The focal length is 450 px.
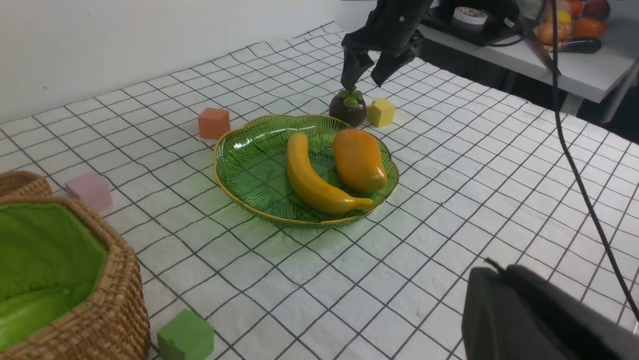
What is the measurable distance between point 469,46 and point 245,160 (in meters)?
0.920

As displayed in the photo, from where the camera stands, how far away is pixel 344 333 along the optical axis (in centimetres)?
46.9

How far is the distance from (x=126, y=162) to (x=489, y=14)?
4.064 ft

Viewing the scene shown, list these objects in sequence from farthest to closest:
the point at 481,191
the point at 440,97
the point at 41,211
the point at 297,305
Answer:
the point at 440,97, the point at 481,191, the point at 297,305, the point at 41,211

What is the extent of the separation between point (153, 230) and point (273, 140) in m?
0.227

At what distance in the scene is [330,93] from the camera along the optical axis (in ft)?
3.013

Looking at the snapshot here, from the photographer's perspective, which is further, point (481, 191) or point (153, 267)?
point (481, 191)

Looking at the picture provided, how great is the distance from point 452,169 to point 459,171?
0.038 ft

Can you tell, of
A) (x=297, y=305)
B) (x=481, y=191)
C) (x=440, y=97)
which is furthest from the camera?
(x=440, y=97)

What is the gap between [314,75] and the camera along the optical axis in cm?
99.0

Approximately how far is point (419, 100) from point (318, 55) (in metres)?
0.278

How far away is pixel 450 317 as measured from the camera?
1.639 ft

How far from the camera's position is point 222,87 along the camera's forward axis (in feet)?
2.945

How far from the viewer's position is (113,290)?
0.324 m

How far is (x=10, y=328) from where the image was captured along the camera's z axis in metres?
0.327

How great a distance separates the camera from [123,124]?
756 millimetres

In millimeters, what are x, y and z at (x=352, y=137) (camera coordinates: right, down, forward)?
(42, -69, 640)

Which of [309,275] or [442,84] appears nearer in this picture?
[309,275]

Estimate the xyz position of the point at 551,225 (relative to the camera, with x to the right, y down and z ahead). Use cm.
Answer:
(32.9, 5.7, 65.2)

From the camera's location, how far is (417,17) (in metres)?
0.581

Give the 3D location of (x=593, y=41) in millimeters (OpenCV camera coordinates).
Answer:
(766, -408, 1283)

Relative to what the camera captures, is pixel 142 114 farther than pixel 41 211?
Yes

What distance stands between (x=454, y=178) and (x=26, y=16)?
67.9cm
